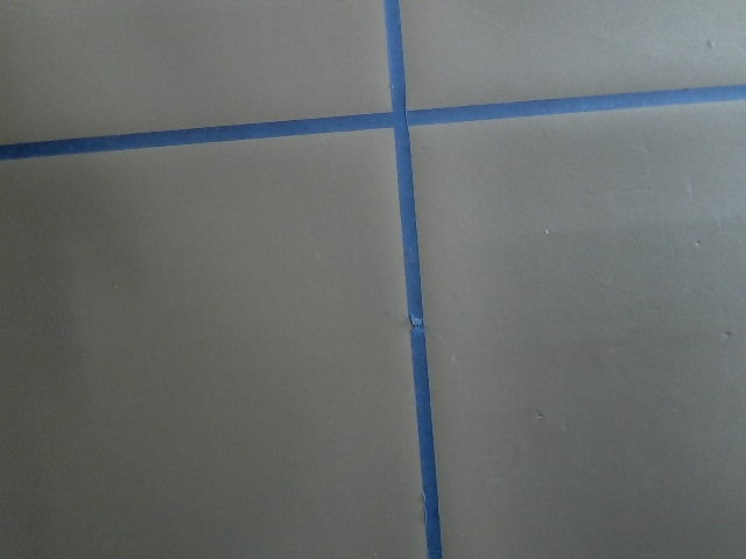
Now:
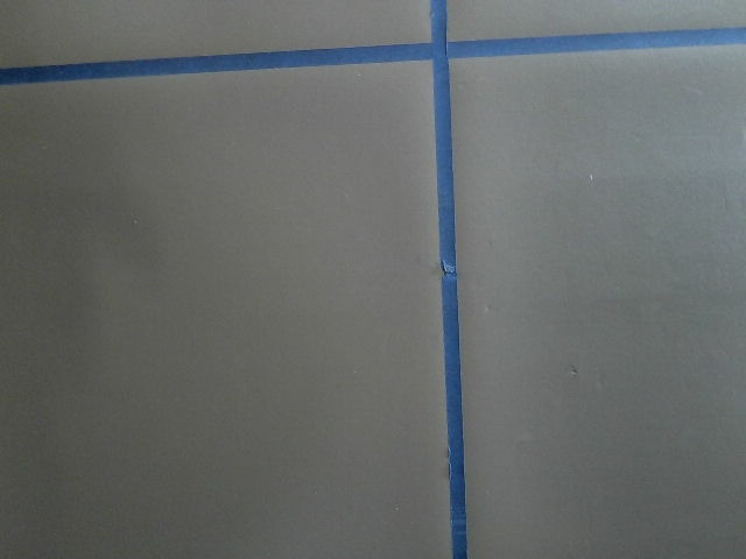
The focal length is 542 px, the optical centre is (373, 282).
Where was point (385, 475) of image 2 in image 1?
[363, 523]
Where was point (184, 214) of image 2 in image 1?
[163, 278]
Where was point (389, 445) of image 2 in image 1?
[366, 493]
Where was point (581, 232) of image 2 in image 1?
[539, 283]
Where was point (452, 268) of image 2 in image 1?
[420, 321]
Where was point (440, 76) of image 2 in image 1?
[401, 142]
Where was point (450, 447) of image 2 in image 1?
[425, 493]
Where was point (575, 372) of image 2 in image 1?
[541, 416]
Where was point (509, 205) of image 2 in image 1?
[471, 260]
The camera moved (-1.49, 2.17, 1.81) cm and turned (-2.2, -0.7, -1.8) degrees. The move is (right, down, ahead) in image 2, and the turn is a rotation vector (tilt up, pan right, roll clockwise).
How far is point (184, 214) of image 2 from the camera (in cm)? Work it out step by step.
Match in image 1: (163, 278)
Lens distortion: small
Corrected for the turn = (163, 278) rotated by (2.2, 0.7, 1.8) degrees = (171, 251)
Disparity in y = 251 - 214 = 37 px
Pixels from centre = 251 - 282 = -31 px
Depth = (focal length * move down - pixels from centre * move ahead) / disparity = (542 * 2.17 - (-31) * 1.81) / 37 = (1176.14 - (-56.11)) / 37 = 1232.25 / 37 = 33.3 cm
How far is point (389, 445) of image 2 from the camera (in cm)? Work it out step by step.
Match in image 1: (366, 493)
Lens distortion: small
Corrected for the turn = (366, 493) rotated by (2.2, 0.7, 1.8) degrees = (366, 469)
Disparity in y = 469 - 445 = 24 px
Pixels from centre = 469 - 282 = 187 px
Depth = (focal length * move down - pixels from centre * move ahead) / disparity = (542 * 2.17 - 187 * 1.81) / 24 = (1176.14 - 338.47) / 24 = 837.67 / 24 = 34.9 cm
